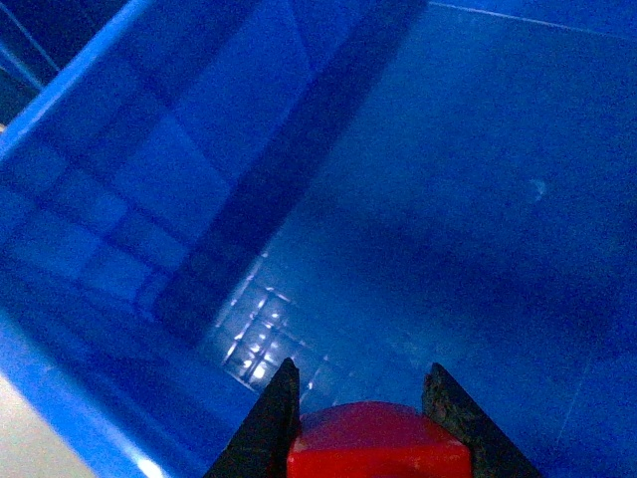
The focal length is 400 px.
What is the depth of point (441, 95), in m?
0.358
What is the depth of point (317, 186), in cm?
34.6
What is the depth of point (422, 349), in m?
0.276
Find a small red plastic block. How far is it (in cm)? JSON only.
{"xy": [363, 438], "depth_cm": 7.2}
